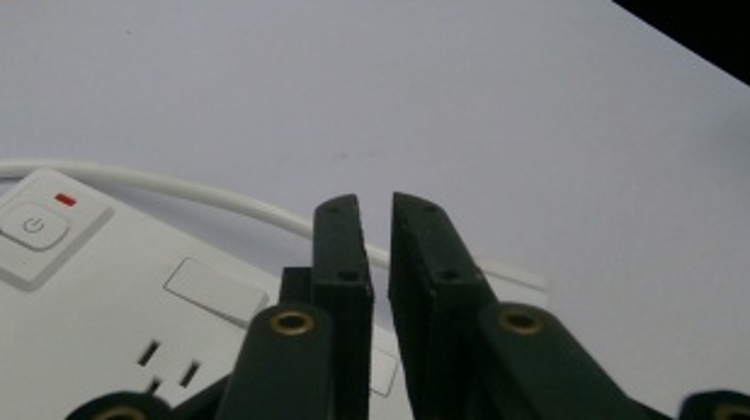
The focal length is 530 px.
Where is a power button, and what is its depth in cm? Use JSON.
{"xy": [32, 226], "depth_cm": 15.9}
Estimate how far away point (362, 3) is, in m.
0.38
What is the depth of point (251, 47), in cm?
30.7
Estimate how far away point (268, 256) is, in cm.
20.6
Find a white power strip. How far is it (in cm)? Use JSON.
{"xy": [69, 304], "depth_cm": 14.8}
